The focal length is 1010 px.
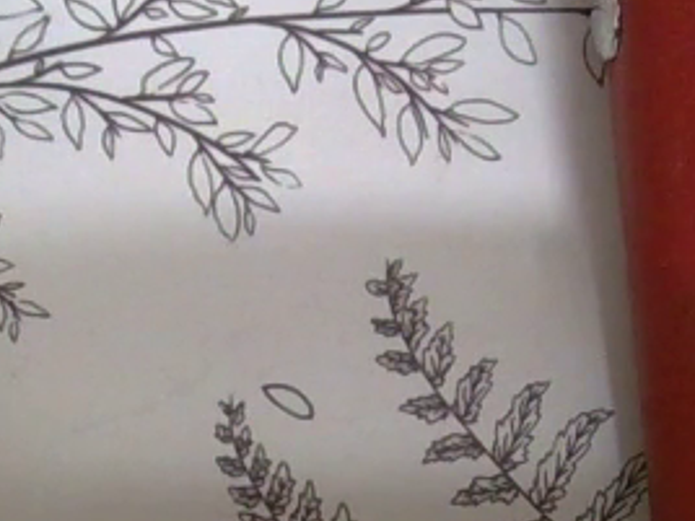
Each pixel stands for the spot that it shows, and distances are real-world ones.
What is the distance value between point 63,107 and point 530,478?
56 millimetres

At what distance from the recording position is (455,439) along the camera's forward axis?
96 millimetres

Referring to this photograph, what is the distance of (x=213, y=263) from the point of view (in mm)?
94

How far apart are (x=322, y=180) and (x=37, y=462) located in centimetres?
3.7

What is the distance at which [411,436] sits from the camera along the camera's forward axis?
95mm

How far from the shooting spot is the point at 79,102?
9.4 centimetres

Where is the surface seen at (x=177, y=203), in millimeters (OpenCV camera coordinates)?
(-16, -5, 94)

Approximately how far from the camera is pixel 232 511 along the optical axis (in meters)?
0.092

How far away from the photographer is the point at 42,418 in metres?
0.090

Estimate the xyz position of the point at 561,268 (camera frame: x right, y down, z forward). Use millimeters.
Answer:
(21, 1, 99)

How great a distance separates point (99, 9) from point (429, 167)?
0.110ft

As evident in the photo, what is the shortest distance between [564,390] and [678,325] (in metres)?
0.014

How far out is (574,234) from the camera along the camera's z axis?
0.100 metres

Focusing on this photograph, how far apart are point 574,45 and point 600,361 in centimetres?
3.1

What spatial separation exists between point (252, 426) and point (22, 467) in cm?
2.1

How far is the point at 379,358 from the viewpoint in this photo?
9.6cm

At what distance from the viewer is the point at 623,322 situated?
0.100 meters

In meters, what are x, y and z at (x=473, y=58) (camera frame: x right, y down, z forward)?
(0.012, -0.019, 0.100)
